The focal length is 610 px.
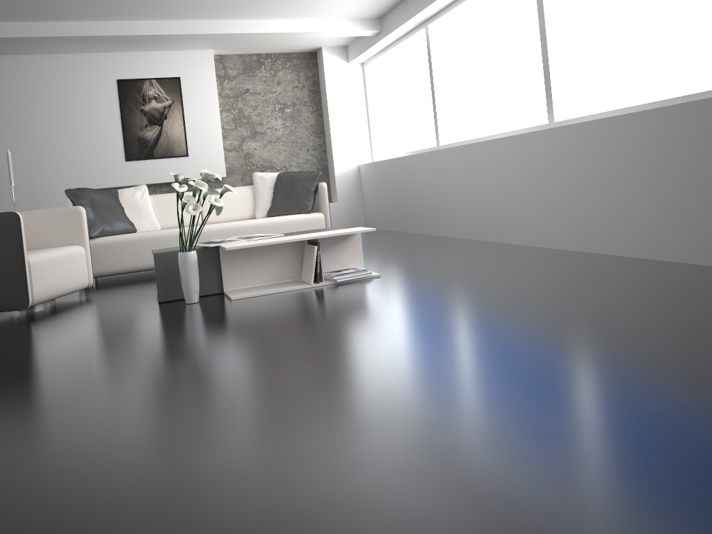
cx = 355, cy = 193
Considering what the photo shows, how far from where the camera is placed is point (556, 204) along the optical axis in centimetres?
438

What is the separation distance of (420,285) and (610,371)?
1769mm

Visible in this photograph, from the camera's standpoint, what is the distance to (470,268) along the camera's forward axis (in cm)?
393

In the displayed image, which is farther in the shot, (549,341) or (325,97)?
(325,97)

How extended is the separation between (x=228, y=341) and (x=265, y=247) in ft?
4.65

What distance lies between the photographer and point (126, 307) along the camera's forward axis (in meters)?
3.76

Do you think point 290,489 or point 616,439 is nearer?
point 290,489

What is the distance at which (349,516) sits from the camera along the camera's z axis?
114 centimetres

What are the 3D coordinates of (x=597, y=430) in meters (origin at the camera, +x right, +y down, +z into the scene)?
(0.55, 0.54, 1.40)

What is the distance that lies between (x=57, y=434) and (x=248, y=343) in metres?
0.91

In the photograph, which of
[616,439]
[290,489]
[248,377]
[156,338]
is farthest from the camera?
[156,338]

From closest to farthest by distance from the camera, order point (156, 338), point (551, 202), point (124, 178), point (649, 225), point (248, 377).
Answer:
point (248, 377) → point (156, 338) → point (649, 225) → point (551, 202) → point (124, 178)

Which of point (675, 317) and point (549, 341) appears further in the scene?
point (675, 317)

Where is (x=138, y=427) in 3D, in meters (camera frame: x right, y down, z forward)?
(-0.61, 0.65, 1.71)

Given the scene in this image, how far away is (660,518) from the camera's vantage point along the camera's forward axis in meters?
1.04

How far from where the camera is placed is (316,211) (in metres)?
6.04

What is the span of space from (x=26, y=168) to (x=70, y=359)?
17.5 feet

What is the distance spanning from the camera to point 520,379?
5.86ft

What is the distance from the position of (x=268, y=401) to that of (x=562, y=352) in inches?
37.5

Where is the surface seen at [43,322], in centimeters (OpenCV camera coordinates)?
(-181, 75, 355)

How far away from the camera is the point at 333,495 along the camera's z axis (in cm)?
122

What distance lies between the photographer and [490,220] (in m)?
5.26

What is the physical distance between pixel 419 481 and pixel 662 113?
2865 mm
